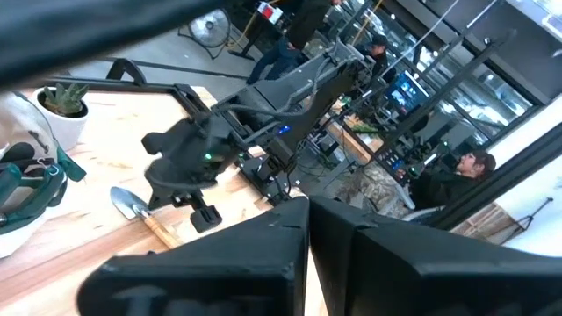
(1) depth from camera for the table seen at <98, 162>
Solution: ~50.0 cm
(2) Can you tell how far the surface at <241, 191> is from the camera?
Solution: ~71.9 cm
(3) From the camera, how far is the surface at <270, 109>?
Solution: ~40.4 cm
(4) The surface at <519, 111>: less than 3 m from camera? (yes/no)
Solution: no
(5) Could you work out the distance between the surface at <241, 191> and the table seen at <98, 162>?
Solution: ~32.0 cm
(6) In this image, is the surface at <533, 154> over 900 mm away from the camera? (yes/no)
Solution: no
